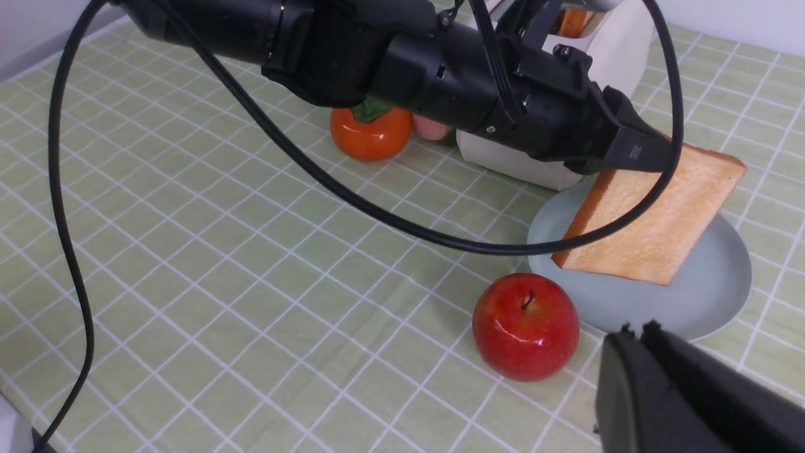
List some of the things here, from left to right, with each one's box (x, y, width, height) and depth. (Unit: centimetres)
- white toaster: [457, 0, 197, 190], 49.6 cm
- red apple: [472, 273, 108, 109], 40.8 cm
- light blue plate: [528, 181, 225, 159], 49.6 cm

